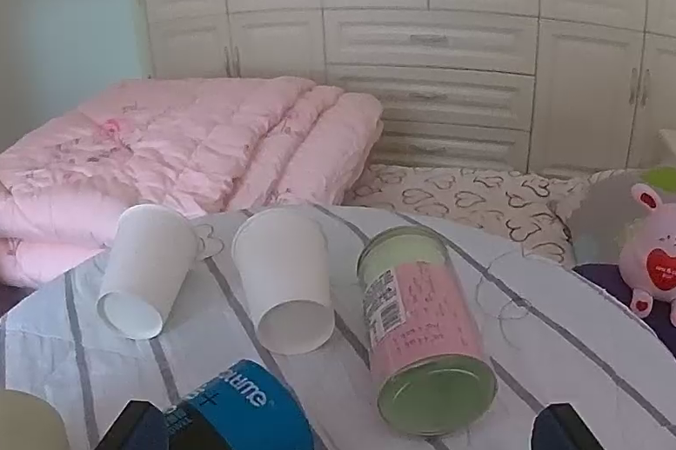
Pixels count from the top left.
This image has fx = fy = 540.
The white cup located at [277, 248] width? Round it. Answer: 6cm
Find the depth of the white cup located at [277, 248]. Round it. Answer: 36cm
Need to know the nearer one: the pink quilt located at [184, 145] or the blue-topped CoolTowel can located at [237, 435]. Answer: the blue-topped CoolTowel can
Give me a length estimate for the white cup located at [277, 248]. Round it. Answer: 10cm
